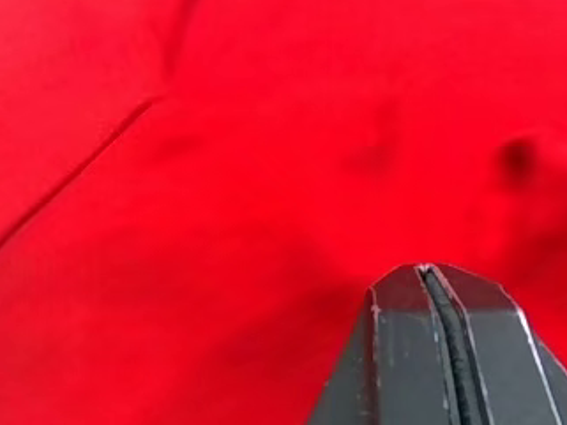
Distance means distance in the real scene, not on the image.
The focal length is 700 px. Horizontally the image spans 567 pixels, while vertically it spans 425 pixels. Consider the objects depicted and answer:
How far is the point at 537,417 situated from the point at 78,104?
0.114 meters

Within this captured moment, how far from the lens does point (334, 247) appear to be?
119mm

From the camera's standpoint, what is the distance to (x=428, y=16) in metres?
0.173

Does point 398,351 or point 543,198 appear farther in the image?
point 543,198

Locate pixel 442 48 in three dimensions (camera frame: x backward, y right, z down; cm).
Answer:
(-16.4, 3.8, -3.9)

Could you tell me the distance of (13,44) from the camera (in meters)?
0.159

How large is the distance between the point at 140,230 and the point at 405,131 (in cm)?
5.7

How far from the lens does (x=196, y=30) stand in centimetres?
16.9

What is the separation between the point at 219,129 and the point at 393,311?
7.7 cm

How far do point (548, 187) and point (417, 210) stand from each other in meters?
0.026

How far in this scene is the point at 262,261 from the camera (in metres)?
0.118

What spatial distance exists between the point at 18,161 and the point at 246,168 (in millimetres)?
44

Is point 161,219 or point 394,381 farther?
point 161,219

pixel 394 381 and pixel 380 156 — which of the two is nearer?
pixel 394 381

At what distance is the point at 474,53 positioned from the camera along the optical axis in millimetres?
162

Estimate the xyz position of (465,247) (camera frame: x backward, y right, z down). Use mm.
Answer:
(-123, 33, 6)

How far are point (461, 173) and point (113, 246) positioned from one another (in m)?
0.067

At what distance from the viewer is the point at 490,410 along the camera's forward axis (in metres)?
0.062

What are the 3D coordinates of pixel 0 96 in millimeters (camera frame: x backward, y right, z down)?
(-149, -58, -24)

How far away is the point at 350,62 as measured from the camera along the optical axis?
161 mm

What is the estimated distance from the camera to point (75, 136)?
0.462ft
